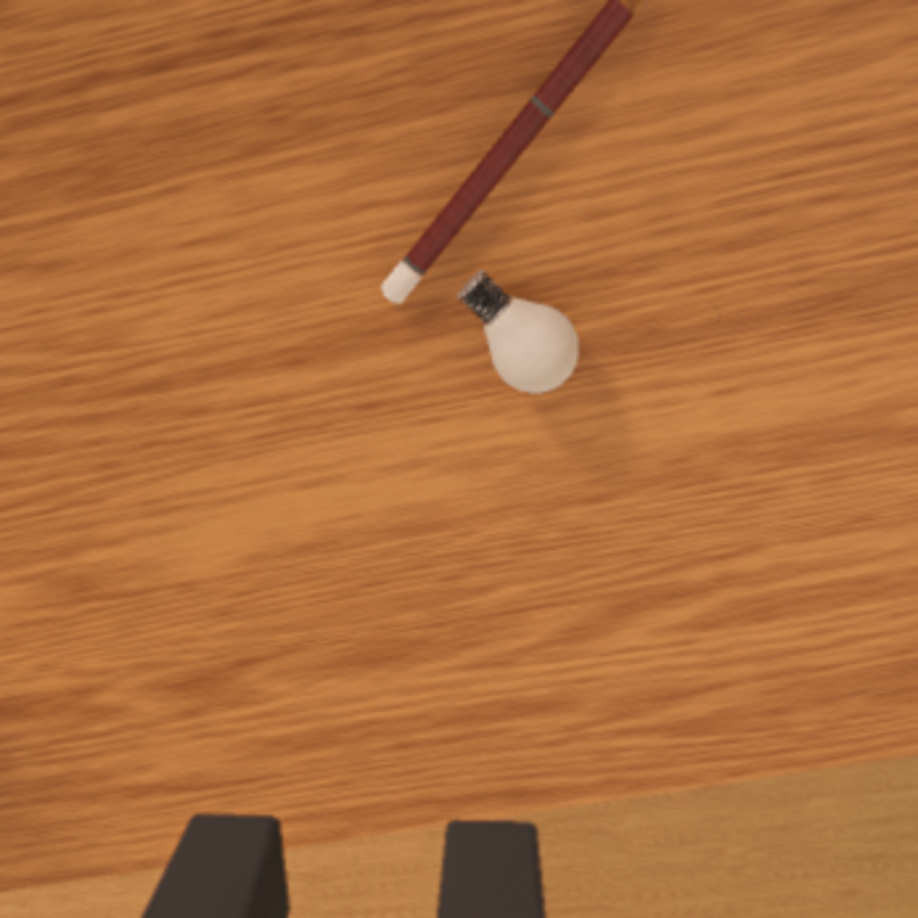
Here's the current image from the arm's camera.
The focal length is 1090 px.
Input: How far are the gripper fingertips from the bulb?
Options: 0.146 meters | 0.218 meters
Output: 0.218 meters
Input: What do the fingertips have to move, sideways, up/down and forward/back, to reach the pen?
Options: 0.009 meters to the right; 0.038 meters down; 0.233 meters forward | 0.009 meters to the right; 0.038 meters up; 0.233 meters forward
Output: 0.009 meters to the right; 0.038 meters up; 0.233 meters forward
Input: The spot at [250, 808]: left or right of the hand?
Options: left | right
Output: left
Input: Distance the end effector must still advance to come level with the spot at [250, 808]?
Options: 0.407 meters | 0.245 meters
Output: 0.245 meters
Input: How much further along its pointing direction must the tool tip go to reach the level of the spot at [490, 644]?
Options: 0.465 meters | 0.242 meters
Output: 0.242 meters
